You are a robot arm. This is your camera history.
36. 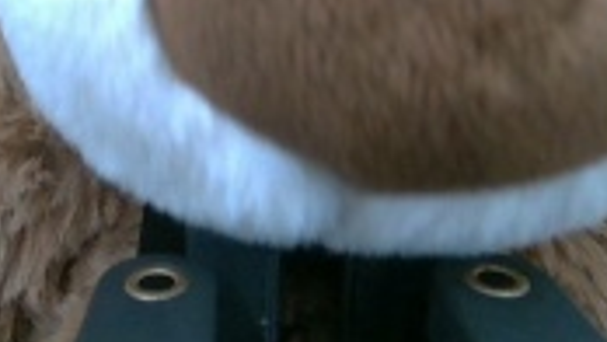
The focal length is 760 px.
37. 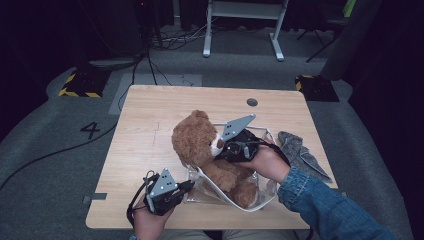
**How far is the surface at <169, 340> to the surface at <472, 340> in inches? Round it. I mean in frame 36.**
1

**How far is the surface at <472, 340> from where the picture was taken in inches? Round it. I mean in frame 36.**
3

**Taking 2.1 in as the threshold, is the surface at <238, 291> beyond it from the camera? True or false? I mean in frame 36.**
True.

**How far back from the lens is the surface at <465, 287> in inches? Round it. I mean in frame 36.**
3

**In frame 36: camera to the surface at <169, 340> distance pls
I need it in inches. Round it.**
3

